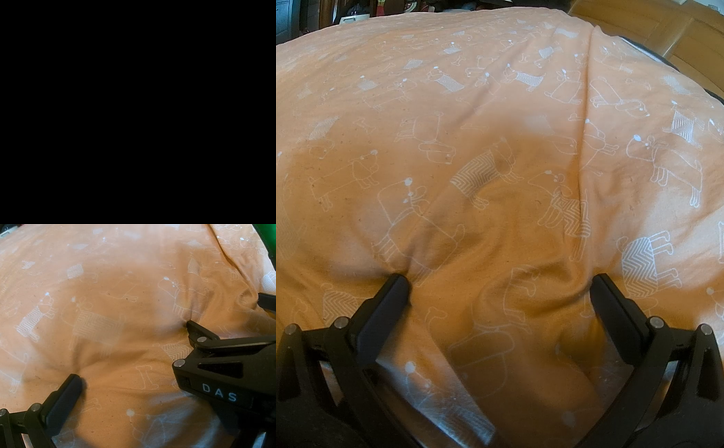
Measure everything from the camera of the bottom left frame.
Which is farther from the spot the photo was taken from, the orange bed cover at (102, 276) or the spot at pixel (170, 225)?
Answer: The spot at pixel (170, 225).
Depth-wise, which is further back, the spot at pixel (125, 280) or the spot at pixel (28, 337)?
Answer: The spot at pixel (125, 280).
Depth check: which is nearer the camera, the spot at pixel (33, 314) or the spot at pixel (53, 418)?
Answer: The spot at pixel (53, 418).
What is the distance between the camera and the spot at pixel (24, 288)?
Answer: About 0.129 m.
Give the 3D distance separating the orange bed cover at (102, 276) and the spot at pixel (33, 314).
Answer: About 0.078 m.
